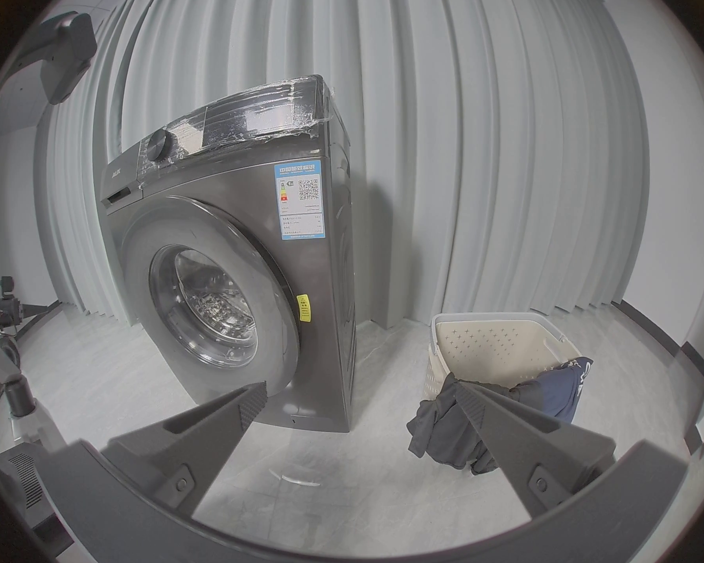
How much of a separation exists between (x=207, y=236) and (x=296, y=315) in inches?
7.69

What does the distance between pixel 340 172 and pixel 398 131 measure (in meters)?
0.47

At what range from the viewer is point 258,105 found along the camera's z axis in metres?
0.21

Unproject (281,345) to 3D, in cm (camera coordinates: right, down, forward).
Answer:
(-12.1, 11.1, 33.6)

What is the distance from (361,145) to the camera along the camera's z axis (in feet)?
2.39

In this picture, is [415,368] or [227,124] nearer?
[227,124]

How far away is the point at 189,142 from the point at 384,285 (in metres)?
0.84

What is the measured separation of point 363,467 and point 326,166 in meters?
0.71

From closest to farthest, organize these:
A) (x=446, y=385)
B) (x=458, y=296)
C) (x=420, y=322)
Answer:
(x=446, y=385)
(x=458, y=296)
(x=420, y=322)

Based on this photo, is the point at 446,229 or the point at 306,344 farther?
the point at 446,229

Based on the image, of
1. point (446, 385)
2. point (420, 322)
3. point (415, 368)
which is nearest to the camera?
point (446, 385)

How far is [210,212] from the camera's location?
0.812 ft

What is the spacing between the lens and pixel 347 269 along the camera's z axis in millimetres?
481

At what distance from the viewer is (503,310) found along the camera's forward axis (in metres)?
1.02

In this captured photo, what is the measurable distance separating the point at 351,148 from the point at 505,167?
687mm

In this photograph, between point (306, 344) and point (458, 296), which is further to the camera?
point (458, 296)

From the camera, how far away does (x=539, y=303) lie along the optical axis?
0.97 m

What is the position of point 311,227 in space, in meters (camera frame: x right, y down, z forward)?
(-0.058, -0.078, 0.288)

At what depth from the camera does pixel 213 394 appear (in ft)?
1.70

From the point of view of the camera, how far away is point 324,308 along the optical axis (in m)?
0.34

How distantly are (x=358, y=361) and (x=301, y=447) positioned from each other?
0.41 m

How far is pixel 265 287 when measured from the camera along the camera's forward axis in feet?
0.95

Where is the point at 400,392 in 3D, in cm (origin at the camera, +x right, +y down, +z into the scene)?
(17.5, 40.6, 67.9)
